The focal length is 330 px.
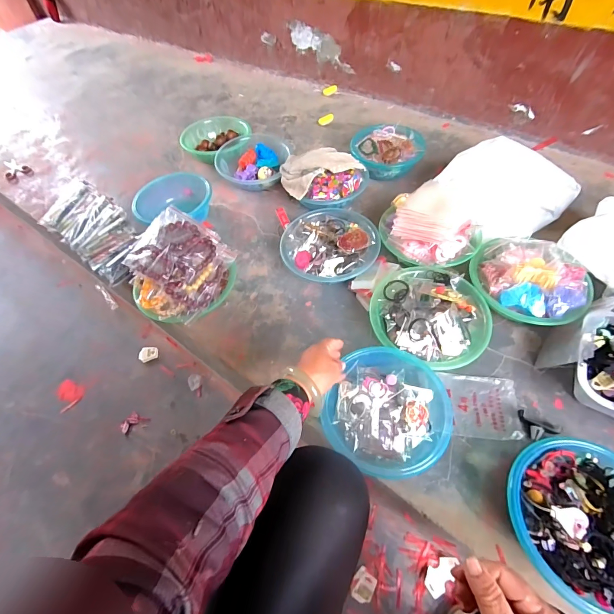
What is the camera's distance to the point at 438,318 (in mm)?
663

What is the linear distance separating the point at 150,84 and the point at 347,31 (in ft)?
2.951

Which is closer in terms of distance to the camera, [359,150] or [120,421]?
[120,421]

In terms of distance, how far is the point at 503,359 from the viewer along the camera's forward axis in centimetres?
69.8

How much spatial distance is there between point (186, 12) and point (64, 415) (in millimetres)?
1851

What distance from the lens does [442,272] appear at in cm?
73.6

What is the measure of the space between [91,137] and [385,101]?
3.853ft

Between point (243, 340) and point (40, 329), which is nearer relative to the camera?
point (243, 340)

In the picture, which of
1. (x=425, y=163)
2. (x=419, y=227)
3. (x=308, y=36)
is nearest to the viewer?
(x=419, y=227)

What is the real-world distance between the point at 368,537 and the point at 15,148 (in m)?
1.779

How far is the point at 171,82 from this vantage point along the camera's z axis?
1.547 metres

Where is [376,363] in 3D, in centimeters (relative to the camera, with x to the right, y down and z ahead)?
(13.6, 11.0, 65.4)

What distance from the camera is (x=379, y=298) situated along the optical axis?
72.3 centimetres

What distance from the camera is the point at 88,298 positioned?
43.58 inches

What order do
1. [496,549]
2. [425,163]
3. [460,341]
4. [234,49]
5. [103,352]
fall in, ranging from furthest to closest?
[234,49], [425,163], [103,352], [460,341], [496,549]

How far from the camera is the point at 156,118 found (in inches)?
52.44

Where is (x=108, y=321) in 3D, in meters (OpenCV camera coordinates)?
(-0.620, 0.045, 1.047)

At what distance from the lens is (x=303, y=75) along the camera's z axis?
1470mm

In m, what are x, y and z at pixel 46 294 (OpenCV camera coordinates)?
(-0.883, -0.043, 1.133)

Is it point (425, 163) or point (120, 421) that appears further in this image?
point (425, 163)

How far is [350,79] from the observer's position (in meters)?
1.360

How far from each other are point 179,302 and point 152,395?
33.0 cm

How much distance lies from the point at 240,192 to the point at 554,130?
1027mm
